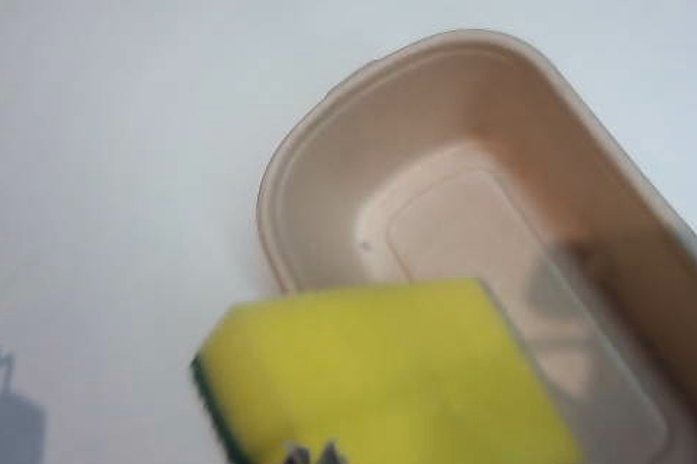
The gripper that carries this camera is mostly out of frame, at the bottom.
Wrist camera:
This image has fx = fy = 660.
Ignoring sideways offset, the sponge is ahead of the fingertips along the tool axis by 7 cm.
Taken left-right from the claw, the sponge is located 2 cm to the right.
